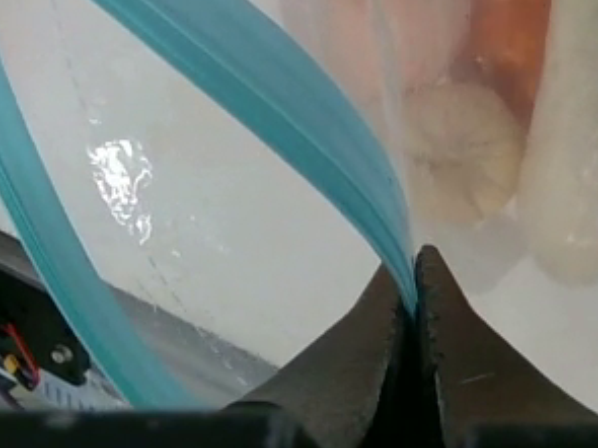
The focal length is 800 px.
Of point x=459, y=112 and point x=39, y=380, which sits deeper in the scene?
Point x=39, y=380.
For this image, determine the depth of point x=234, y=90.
12.5 centimetres.
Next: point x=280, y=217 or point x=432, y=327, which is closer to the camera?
Point x=432, y=327.
